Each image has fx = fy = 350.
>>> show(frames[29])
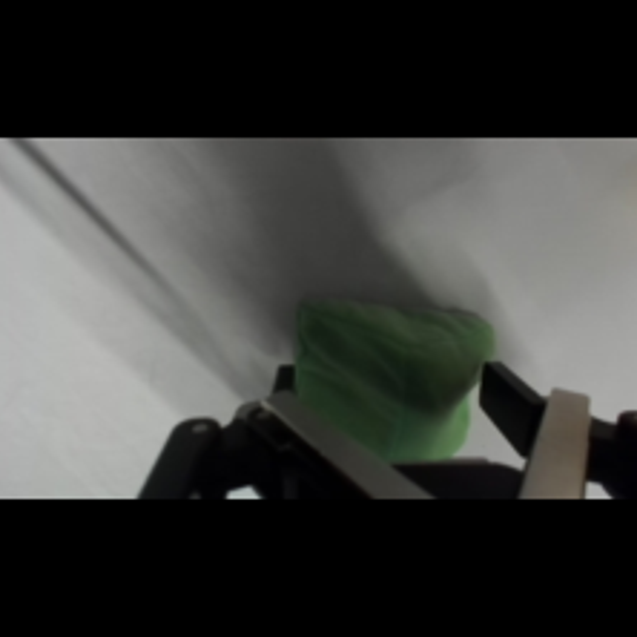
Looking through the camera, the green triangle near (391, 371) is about 137 millimetres away.
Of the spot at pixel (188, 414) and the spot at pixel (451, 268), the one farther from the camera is the spot at pixel (188, 414).
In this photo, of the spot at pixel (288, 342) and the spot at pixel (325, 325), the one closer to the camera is the spot at pixel (325, 325).
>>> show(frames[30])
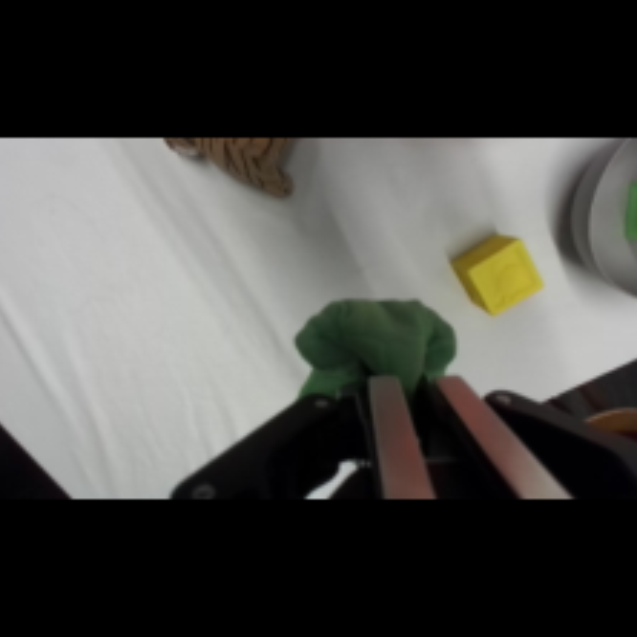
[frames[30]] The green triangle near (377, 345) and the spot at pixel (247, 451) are 69 millimetres apart.
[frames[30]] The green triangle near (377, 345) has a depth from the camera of 138 millimetres.
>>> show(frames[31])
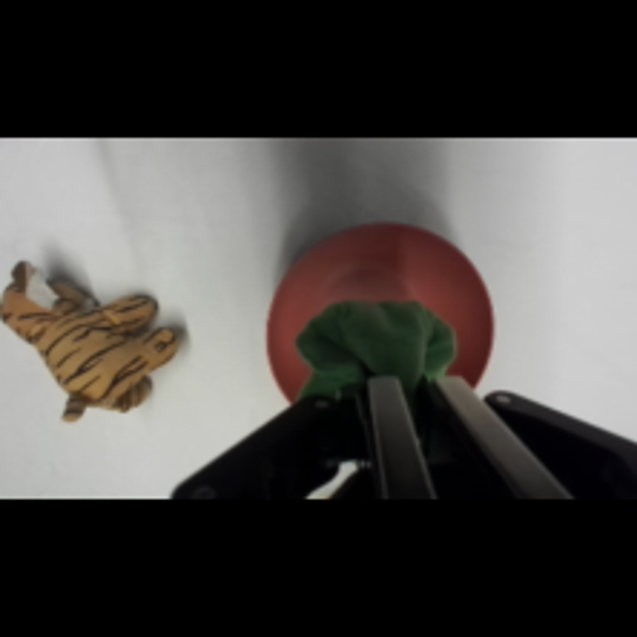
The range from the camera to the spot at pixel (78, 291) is 301 millimetres.
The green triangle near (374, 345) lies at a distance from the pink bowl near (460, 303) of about 177 millimetres.
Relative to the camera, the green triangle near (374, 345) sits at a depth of 140 millimetres.
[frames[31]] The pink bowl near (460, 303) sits 287 millimetres from the camera.
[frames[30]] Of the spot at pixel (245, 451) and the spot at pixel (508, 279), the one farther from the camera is the spot at pixel (508, 279).
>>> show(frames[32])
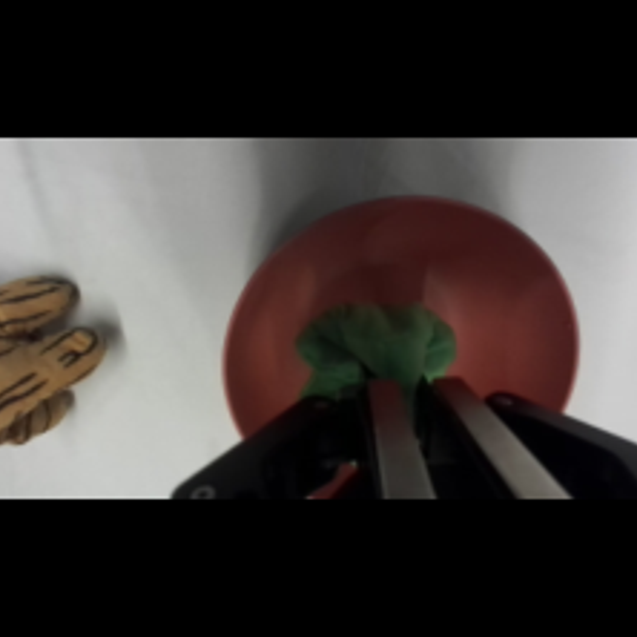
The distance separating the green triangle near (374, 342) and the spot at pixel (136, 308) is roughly 165 millimetres.
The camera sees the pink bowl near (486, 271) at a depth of 191 millimetres.
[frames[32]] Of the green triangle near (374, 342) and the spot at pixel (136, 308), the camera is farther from the spot at pixel (136, 308).
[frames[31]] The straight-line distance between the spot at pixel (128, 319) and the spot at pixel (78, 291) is 54 millimetres.
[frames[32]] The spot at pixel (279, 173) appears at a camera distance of 199 millimetres.
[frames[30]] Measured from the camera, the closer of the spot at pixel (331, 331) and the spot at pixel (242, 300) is the spot at pixel (331, 331).
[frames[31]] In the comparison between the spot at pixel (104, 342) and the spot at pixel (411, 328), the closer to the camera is the spot at pixel (411, 328).
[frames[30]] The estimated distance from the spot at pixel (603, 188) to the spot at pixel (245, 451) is 444 millimetres.
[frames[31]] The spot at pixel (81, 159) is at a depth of 292 millimetres.
